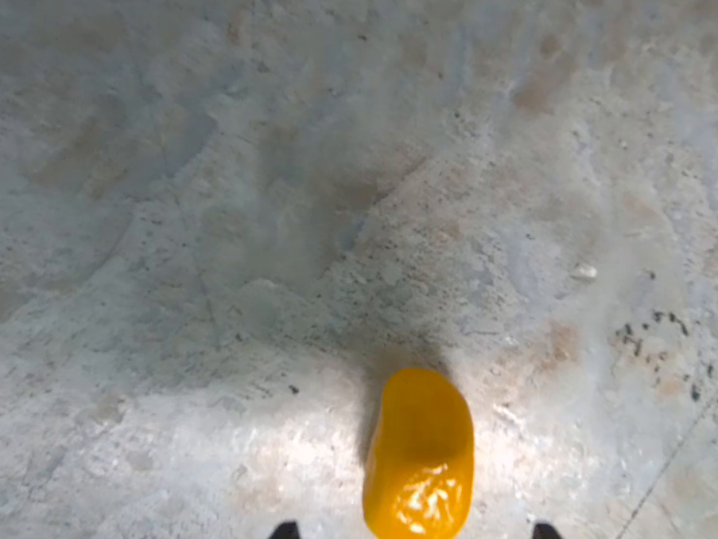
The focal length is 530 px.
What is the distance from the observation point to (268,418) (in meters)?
0.130

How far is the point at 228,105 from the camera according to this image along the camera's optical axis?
11.2 cm

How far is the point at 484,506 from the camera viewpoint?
13.9 cm

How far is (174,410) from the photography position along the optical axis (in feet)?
0.419

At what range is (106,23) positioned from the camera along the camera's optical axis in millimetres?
108

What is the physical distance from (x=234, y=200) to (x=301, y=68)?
0.097 ft

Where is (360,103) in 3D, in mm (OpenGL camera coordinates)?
(1, 33, -114)

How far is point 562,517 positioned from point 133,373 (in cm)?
11.3

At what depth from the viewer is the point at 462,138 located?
116 mm

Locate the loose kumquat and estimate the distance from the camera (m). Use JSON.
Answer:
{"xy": [418, 462], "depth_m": 0.112}

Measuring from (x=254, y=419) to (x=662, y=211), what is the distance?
0.108 meters

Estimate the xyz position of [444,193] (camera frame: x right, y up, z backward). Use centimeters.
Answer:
(2.0, 1.6, -11.9)

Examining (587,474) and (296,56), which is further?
(587,474)

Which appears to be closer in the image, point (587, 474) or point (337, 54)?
point (337, 54)

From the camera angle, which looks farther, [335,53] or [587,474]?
[587,474]

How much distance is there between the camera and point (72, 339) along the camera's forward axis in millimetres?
122

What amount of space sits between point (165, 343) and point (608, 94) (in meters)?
0.112

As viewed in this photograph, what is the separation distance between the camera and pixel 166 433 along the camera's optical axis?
12.9 centimetres
